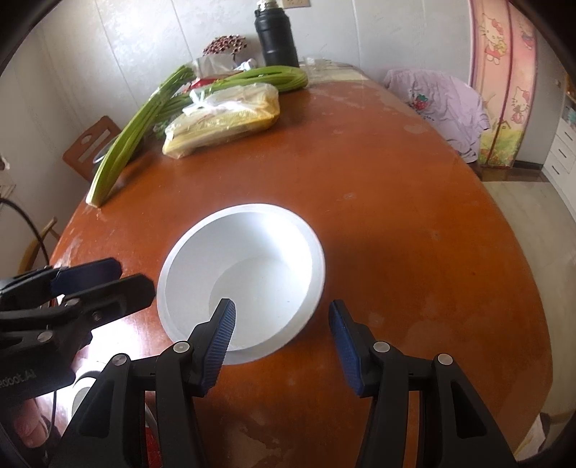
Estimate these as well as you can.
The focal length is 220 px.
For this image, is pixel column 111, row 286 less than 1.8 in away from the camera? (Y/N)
N
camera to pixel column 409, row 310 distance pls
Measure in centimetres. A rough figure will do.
~14 cm
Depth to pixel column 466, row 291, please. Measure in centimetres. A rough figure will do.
~14 cm
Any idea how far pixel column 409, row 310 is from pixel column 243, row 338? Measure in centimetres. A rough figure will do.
~12 cm
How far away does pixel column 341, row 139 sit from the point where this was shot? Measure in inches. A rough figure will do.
~11 in
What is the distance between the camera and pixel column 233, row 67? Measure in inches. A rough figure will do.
~20 in
